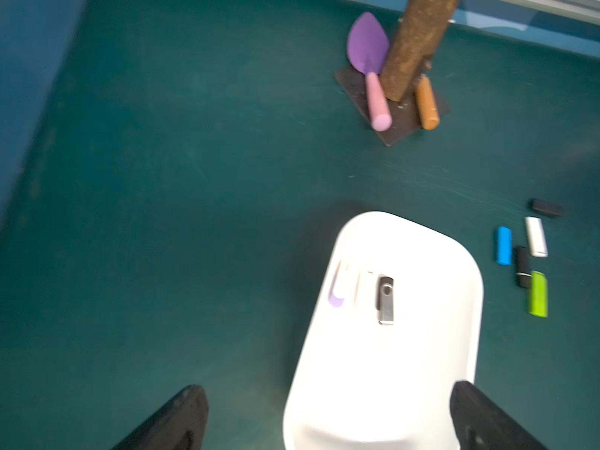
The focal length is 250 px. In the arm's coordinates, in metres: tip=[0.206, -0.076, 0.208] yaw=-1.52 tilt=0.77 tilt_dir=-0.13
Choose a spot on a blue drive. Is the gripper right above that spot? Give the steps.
Blue drive: pixel (503, 233)
Going straight down, the gripper lands at: (301, 336)
Error right in the picture ≈ 0.278 m
Error up in the picture ≈ 0.123 m
Picture right, in the arm's axes = (cos(yaw), sin(yaw)) = (cos(-1.52), sin(-1.52)) = (0.051, -0.999)
Picture up, in the arm's axes = (-sin(yaw), cos(yaw)) = (0.999, 0.051)
Move = error right * picture right + error up * picture up = 0.278 * (0.051, -0.999) + 0.123 * (0.999, 0.051) = (0.137, -0.271) m
Target = tip + move = (0.206, -0.076) + (0.137, -0.271) = (0.343, -0.347) m
Distance to move = sqrt(0.137^2 + (-0.271)^2) = 0.304 m
Lined up (within 0.02 m)? 0.304 >= 0.02, so no
